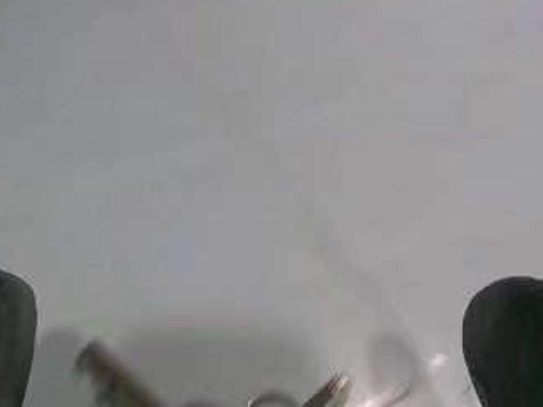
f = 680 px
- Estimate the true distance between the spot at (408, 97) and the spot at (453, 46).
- ~2.5 inches.
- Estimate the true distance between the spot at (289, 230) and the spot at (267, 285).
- ~1.0 inches.
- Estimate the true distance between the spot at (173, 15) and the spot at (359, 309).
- ~8.1 inches.
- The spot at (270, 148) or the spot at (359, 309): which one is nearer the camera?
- The spot at (359, 309).
